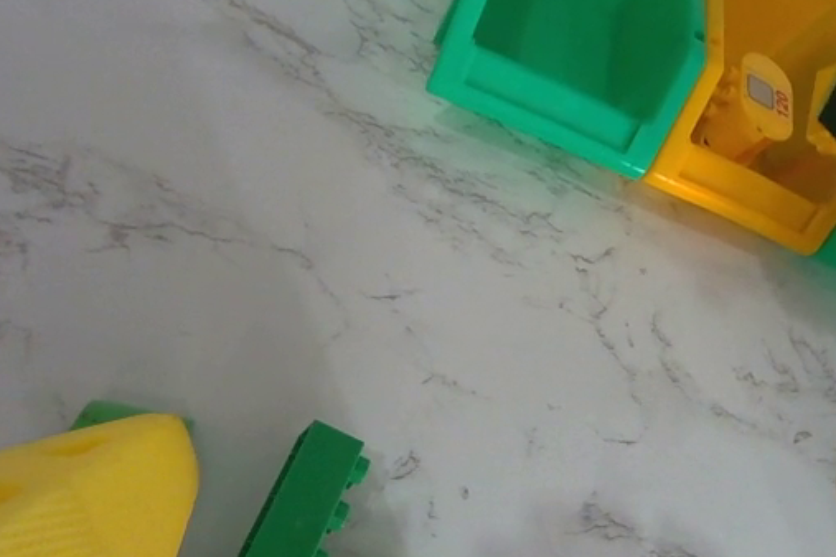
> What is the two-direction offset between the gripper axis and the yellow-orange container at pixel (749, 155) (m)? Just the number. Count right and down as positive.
(+0.131, +0.061)
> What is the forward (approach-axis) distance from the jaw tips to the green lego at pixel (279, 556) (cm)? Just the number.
5.5
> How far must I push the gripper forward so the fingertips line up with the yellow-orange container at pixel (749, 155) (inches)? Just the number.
11.2
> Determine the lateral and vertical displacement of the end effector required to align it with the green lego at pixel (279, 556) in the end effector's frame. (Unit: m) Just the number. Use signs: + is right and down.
(-0.073, +0.105)
